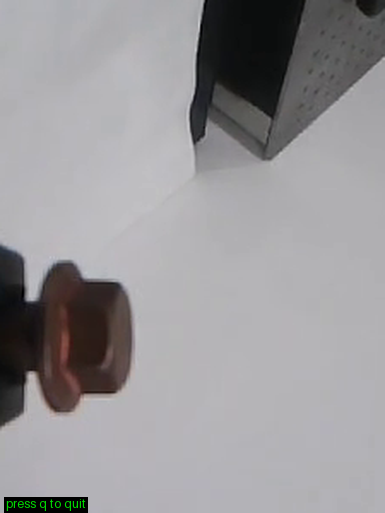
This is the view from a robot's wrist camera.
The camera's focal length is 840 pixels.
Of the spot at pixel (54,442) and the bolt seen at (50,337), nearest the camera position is the bolt seen at (50,337).
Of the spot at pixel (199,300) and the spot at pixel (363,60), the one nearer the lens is the spot at pixel (199,300).
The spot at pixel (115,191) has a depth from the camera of 30.1 in.
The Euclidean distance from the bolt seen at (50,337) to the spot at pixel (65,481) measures 24.7 in.
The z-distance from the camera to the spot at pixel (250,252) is 32.9 in.
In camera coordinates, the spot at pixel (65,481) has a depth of 27.5 in.
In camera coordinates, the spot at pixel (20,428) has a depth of 28.4 in.
